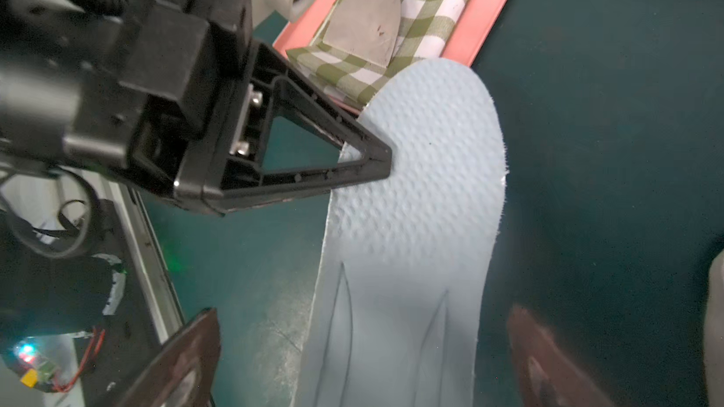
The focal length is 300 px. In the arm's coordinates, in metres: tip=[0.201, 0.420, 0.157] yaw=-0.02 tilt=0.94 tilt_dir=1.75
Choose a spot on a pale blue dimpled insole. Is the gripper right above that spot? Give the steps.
Pale blue dimpled insole: pixel (381, 274)
Going straight down, the gripper lands at: (405, 321)
Offset right in the picture ≈ 0.003 m
Offset up in the picture ≈ 0.019 m
Picture right, in the arm's axes = (cos(yaw), sin(yaw)) = (cos(-0.02), sin(-0.02)) = (1.000, -0.020)
Picture up, in the arm's axes = (-sin(yaw), cos(yaw)) = (0.020, 1.000)
Move = offset right * picture right + offset up * picture up = 0.003 * (1.000, -0.020) + 0.019 * (0.020, 1.000) = (0.003, 0.019) m
Goal = tip + move = (0.201, 0.420) + (0.003, 0.019) = (0.204, 0.439) m
Length of the move = sqrt(0.003^2 + 0.019^2) = 0.019 m
Lined up (within 0.02 m)? 0.019 < 0.02, so yes
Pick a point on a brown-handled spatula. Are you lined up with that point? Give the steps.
Brown-handled spatula: pixel (363, 25)
Going straight down, the gripper lands at: (405, 321)
Offset right in the picture ≈ -0.024 m
Offset up in the picture ≈ 0.264 m
Picture right, in the arm's axes = (cos(yaw), sin(yaw)) = (cos(-0.02), sin(-0.02)) = (1.000, -0.020)
Picture up, in the arm's axes = (-sin(yaw), cos(yaw)) = (0.020, 1.000)
Move = offset right * picture right + offset up * picture up = -0.024 * (1.000, -0.020) + 0.264 * (0.020, 1.000) = (-0.019, 0.264) m
Goal = tip + move = (0.201, 0.420) + (-0.019, 0.264) = (0.182, 0.684) m
Length of the move = sqrt((-0.019)^2 + 0.264^2) = 0.265 m
Lined up (within 0.02 m)? 0.265 >= 0.02, so no
